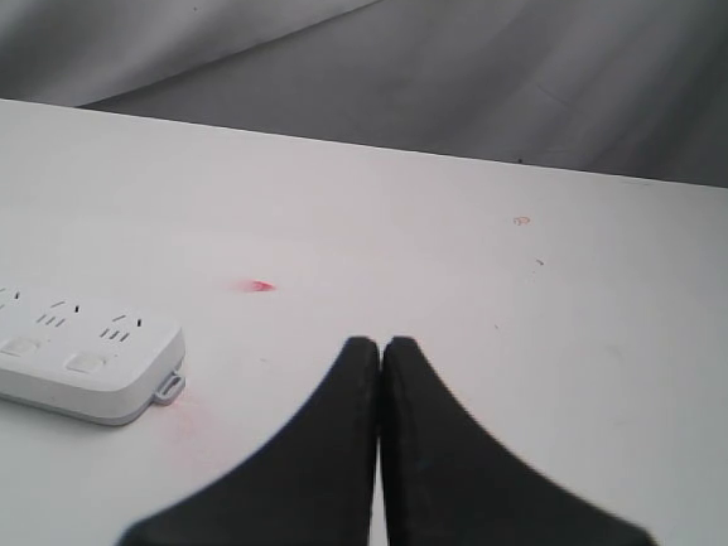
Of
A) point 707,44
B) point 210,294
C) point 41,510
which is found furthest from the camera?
point 707,44

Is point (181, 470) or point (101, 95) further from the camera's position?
point (101, 95)

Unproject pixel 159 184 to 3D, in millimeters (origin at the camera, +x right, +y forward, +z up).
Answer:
(-191, 581, 83)

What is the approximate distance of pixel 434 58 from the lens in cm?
90.2

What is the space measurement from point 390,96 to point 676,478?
2.355 ft

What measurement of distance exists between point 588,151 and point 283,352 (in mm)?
721

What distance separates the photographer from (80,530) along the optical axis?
29.6 centimetres

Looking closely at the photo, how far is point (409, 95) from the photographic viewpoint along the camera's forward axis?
93.5 centimetres

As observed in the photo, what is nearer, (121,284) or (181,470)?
(181,470)

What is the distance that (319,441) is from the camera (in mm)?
79

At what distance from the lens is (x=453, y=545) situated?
0.053 m

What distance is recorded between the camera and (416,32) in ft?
2.902

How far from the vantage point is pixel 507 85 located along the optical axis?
914 millimetres

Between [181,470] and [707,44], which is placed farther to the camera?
[707,44]

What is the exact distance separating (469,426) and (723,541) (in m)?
0.304

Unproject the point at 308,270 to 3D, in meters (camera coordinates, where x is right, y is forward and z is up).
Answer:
(-0.043, 0.482, 0.002)

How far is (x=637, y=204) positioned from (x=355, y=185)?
0.916 feet

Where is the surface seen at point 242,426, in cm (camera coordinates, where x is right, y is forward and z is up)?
(-6.7, 35.2, -8.5)

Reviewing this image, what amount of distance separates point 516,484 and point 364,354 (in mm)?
43

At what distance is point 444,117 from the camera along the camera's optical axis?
0.949 metres

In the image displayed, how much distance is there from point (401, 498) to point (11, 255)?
476mm

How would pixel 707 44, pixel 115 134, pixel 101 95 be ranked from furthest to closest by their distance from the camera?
pixel 101 95 > pixel 707 44 > pixel 115 134

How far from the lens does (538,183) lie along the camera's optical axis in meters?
0.636
